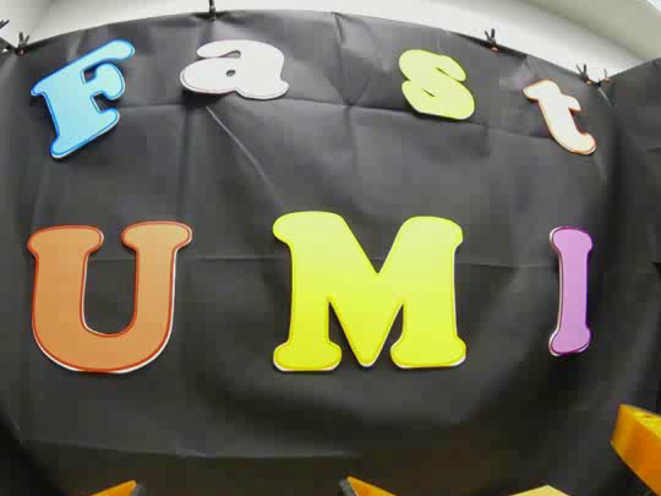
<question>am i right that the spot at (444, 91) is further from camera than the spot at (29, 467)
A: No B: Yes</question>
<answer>B</answer>
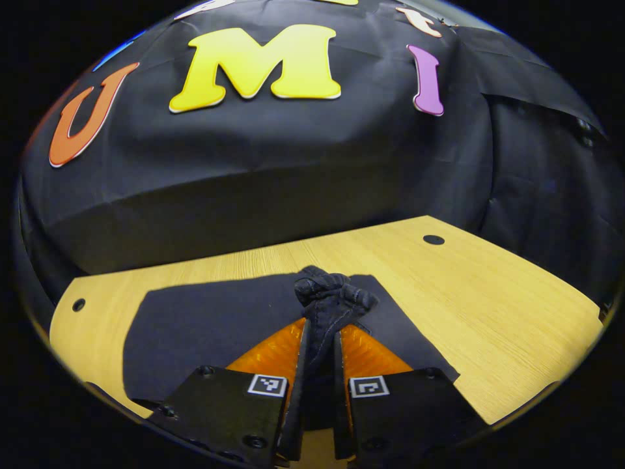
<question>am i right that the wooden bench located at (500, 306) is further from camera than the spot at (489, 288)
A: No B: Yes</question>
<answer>A</answer>
